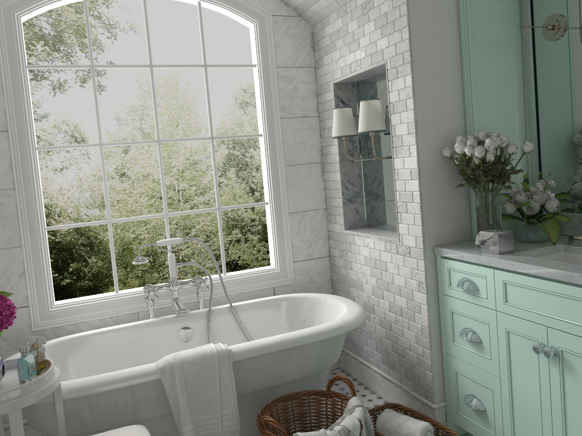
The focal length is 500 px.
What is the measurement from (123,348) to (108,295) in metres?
0.43

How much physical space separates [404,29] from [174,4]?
6630 millimetres

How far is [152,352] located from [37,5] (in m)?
2.31

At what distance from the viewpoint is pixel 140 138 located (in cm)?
835

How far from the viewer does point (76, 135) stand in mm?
7972

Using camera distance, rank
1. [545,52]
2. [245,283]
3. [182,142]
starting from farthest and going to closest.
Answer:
[182,142] → [245,283] → [545,52]

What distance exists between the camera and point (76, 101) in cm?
796

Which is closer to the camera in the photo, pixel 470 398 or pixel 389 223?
pixel 470 398

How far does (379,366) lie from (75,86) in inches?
262

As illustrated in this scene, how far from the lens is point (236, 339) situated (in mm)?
3418

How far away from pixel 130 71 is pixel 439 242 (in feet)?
22.2

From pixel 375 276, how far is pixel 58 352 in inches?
80.2

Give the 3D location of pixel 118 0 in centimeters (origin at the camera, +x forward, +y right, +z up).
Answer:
(815, -279, 319)

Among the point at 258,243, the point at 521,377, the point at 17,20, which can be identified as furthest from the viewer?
the point at 258,243

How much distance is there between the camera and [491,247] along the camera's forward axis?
102 inches

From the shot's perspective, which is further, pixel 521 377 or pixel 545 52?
pixel 545 52

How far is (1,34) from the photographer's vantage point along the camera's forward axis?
3106mm

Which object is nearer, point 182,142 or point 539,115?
point 539,115

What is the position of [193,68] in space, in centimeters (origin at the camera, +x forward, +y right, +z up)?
(865, -167, 220)

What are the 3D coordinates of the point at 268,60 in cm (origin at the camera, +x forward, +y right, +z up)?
(378, -17, 103)

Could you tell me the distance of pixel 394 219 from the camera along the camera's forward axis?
3.47 m

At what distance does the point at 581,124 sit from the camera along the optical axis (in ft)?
9.12

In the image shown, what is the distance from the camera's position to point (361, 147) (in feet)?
12.4
